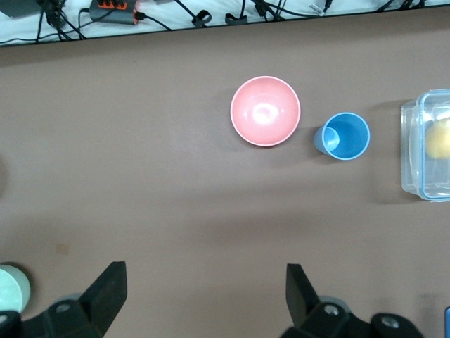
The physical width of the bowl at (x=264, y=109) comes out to 13.6cm.
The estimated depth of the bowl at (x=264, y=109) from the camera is 56.6cm.
